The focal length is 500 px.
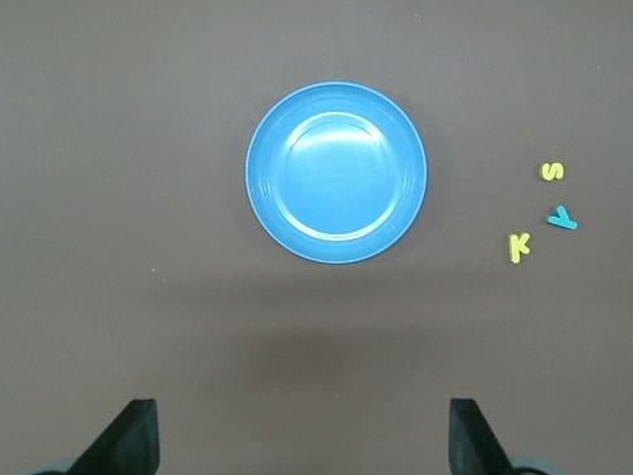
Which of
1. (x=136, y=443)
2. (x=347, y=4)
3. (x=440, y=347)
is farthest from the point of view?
(x=440, y=347)

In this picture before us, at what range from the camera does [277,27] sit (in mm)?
542

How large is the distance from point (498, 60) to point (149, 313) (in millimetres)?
496

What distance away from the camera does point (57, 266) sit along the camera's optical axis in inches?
23.10

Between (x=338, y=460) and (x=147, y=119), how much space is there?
46.2cm

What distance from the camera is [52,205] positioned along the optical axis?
578mm

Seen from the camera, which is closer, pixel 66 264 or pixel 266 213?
pixel 266 213

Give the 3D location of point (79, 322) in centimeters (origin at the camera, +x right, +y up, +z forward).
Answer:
(-27.9, -10.0, 59.4)

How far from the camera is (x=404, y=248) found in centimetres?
56.9

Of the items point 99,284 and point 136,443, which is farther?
point 99,284

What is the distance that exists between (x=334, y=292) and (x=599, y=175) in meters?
0.334

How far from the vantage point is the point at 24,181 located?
1.887ft

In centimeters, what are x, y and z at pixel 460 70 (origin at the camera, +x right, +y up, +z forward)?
(16.1, 18.7, 54.1)

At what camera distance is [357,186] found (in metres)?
0.555

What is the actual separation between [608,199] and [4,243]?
0.703 metres

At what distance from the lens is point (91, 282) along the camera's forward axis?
587 millimetres

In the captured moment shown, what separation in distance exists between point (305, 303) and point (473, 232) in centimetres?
21.2

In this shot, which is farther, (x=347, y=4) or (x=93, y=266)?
(x=93, y=266)

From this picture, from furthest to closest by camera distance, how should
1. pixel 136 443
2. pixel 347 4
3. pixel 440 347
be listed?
pixel 440 347 → pixel 347 4 → pixel 136 443

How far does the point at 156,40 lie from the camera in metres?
0.549

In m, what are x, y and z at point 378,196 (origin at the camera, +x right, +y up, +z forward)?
(0.071, 0.046, 0.555)

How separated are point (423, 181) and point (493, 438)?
43.2 cm

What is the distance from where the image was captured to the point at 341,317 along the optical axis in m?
0.582
